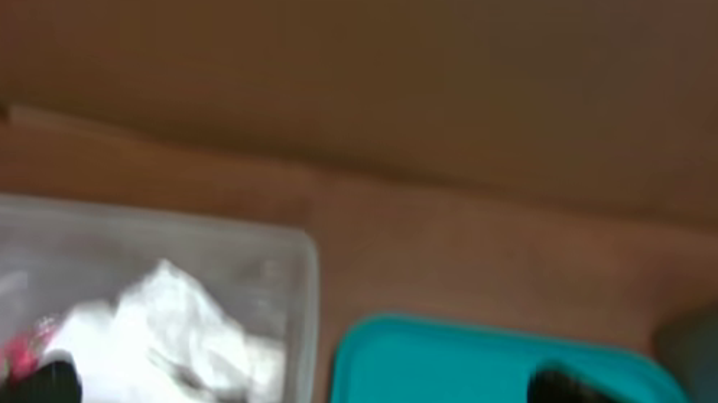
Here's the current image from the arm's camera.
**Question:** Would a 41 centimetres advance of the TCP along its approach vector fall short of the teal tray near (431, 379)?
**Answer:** no

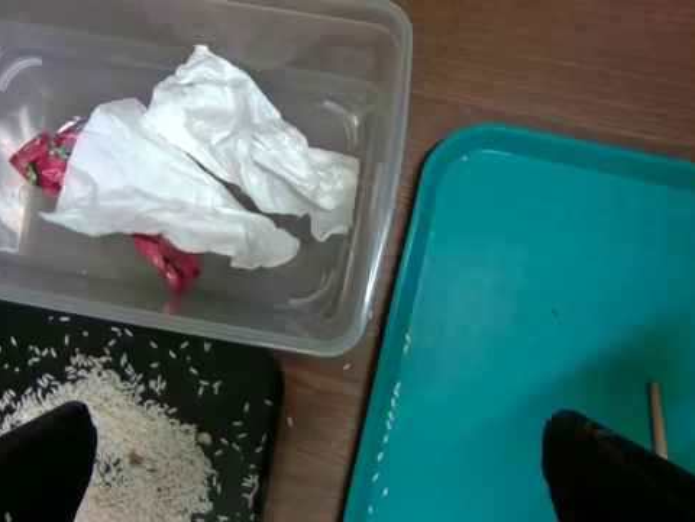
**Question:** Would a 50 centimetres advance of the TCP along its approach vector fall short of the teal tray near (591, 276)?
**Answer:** no

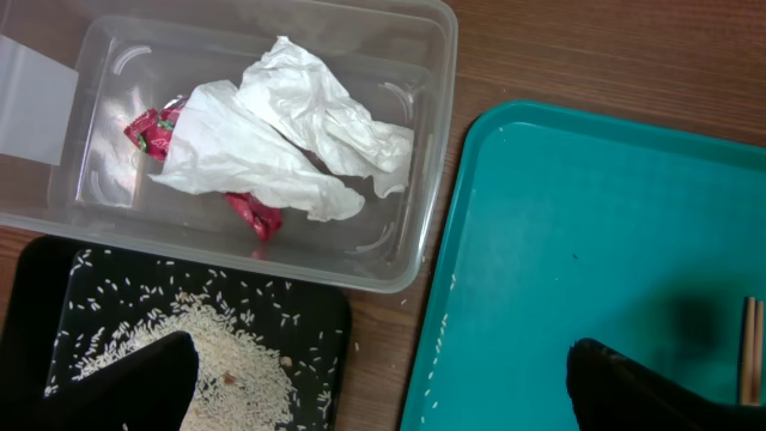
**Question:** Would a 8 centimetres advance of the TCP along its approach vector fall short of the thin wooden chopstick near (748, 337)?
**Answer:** yes

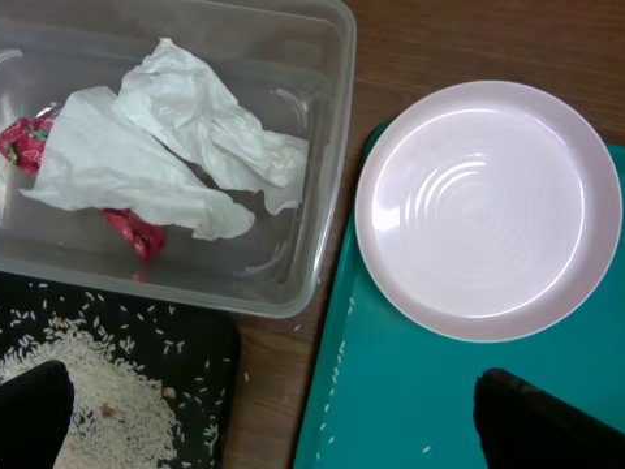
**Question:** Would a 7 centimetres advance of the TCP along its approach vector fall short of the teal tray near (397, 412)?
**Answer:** yes

